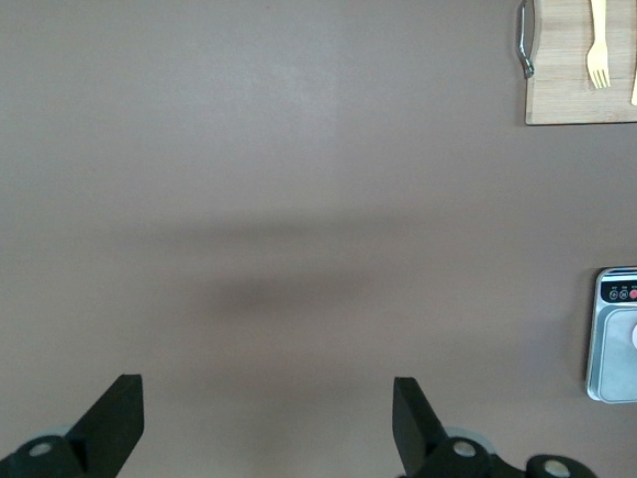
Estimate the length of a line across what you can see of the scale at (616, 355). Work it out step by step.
True span ≈ 19.7 cm
Edges: (615, 268), (615, 402)
Span in pixels = 402 - 268 = 134 px
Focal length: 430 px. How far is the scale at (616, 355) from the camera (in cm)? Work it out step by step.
Distance from the camera = focal length * true span / span in pixels = 430 * 19.7 / 134 = 63.2 cm
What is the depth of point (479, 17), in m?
0.534
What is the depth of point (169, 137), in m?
0.547
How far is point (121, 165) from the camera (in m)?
0.551
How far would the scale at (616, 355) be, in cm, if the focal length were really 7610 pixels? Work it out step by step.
Distance from the camera = focal length * true span / span in pixels = 7610 * 19.7 / 134 = 1118.8 cm
